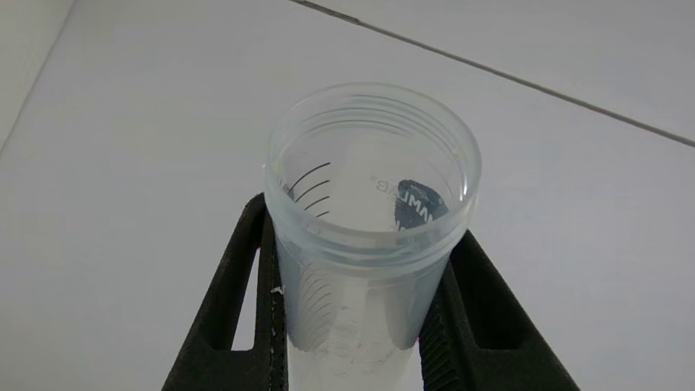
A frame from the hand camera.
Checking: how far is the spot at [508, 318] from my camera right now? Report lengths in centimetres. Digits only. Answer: 12.0
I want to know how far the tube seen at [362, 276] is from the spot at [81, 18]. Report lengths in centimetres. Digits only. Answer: 31.7
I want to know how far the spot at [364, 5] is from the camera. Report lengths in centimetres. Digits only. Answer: 37.6
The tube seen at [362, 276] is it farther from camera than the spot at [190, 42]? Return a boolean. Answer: False
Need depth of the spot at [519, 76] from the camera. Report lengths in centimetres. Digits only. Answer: 38.3
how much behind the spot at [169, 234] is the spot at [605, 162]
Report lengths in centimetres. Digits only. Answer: 7.4
